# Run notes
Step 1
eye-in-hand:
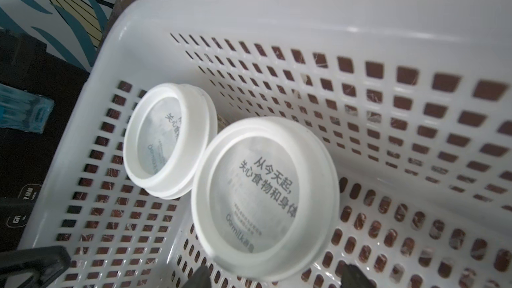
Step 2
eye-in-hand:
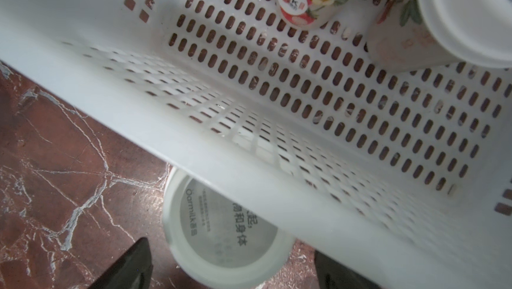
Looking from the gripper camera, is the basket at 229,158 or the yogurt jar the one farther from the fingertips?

The basket.

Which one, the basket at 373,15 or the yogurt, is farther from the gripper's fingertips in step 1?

The basket.

